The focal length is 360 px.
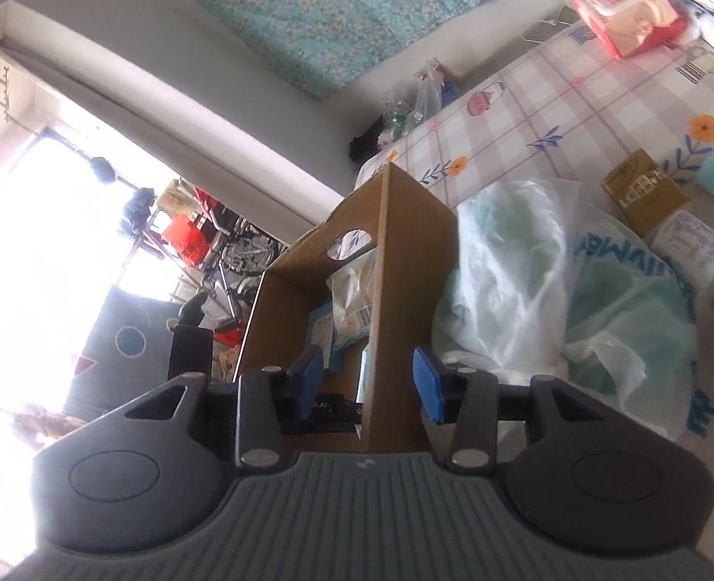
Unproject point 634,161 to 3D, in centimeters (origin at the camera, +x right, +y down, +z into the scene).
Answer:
(24.5, -11.0, 22.8)

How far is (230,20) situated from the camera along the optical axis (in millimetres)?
1614

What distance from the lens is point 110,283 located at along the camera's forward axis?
2.535m

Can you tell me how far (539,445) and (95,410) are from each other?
266.8 centimetres

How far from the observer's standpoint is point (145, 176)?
2.777 metres

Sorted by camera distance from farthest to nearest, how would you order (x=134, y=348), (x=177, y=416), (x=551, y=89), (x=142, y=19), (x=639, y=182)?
(x=134, y=348)
(x=142, y=19)
(x=551, y=89)
(x=639, y=182)
(x=177, y=416)

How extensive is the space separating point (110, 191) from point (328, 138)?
2.248 metres

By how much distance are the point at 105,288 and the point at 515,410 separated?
323.7 cm

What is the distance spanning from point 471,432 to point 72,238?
3.443 metres

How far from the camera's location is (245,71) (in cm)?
176.9

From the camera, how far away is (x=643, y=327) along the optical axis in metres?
0.159

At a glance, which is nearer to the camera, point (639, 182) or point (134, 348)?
point (639, 182)

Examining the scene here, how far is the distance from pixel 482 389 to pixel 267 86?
7.346 feet

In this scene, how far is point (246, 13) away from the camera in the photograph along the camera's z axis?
1565mm

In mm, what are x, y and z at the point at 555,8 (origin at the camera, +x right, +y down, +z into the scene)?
(857, -1209, 995)

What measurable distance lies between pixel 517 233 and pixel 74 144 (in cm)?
391.9

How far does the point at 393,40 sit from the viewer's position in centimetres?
161.0

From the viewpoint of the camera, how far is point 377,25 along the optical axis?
5.054 feet

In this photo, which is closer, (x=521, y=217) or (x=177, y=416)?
(x=177, y=416)

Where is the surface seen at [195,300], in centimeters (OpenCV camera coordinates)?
(-112.4, 7.8, 229.9)

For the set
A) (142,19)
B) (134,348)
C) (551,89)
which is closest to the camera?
(551,89)

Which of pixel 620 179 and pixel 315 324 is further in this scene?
pixel 315 324

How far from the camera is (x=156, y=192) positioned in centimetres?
294.1
